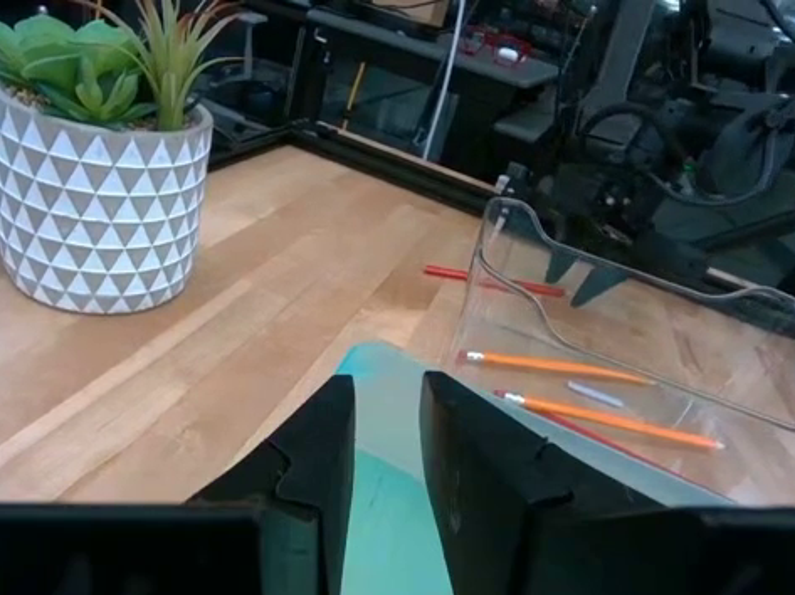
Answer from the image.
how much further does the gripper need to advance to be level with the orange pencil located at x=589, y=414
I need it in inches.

9.6 inches in the pointing direction.

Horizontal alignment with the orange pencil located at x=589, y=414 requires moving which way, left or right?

Hmm, right.

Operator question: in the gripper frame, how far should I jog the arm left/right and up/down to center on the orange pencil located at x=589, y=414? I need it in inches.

Shift 6.7 inches right and 5.9 inches down.

